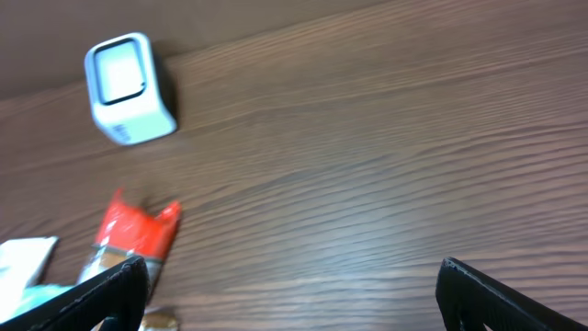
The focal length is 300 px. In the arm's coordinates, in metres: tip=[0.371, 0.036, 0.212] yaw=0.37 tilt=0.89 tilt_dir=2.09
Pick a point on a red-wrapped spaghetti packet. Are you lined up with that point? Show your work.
Red-wrapped spaghetti packet: pixel (135, 233)
Going straight down, the gripper lands at: (334, 296)
Error right in the image ≈ -0.204 m
Error up in the image ≈ 0.060 m
Image right, in the arm's axes = (cos(yaw), sin(yaw)) = (cos(0.37), sin(0.37)) = (0.932, 0.362)
Image up, in the arm's axes = (-sin(yaw), cos(yaw)) = (-0.362, 0.932)
Move = error right × image right + error up × image up = -0.204 × (0.932, 0.362) + 0.060 × (-0.362, 0.932) = (-0.212, -0.018) m
Goal = tip + move = (0.371, 0.036) + (-0.212, -0.018) = (0.159, 0.018) m
Distance to move = √((-0.212)² + (-0.018)²) = 0.213 m
Lined up (within 0.02 m)? 0.213 ≥ 0.02, so no
